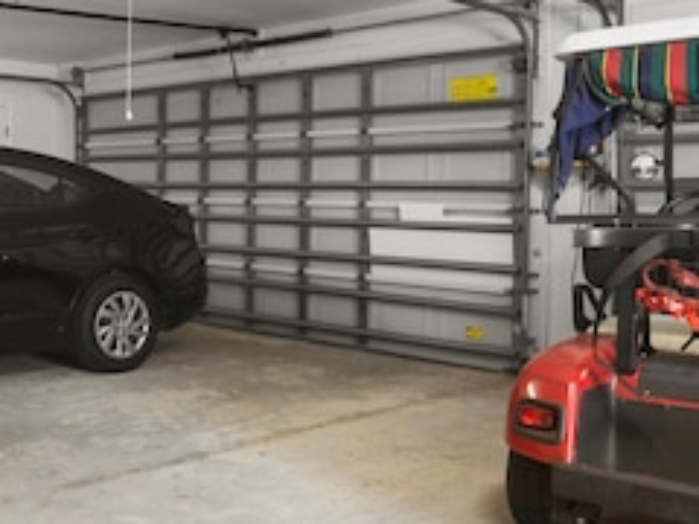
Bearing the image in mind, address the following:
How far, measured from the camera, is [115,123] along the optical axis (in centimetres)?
831

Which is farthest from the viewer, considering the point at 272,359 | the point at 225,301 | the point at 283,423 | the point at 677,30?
the point at 225,301

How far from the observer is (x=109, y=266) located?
5.07 metres

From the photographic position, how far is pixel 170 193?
7.88 meters

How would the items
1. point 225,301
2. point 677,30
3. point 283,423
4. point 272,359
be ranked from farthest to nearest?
point 225,301, point 272,359, point 283,423, point 677,30

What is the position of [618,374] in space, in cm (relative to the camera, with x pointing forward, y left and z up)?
(305, -83, -35)

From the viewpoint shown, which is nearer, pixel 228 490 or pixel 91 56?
pixel 228 490

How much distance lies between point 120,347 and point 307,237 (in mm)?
2181

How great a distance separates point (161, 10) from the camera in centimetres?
640

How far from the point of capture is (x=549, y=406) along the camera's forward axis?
2.82m

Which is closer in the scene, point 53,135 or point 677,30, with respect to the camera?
point 677,30

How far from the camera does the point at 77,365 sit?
5.16 m

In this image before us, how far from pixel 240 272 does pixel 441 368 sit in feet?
6.96

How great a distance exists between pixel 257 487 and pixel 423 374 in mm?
2579

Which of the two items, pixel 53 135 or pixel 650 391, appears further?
pixel 53 135

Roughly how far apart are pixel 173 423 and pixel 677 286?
2.28 m

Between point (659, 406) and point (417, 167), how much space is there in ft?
11.6

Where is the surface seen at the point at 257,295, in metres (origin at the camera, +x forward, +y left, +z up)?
(7.35, 0.80, -0.27)

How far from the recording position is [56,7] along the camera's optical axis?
6.13 m

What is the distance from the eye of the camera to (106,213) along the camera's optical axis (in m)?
5.10

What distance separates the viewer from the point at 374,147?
652 cm

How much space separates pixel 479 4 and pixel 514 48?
45 cm

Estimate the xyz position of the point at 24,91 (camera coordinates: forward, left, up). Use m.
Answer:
(8.30, 3.25, 1.71)
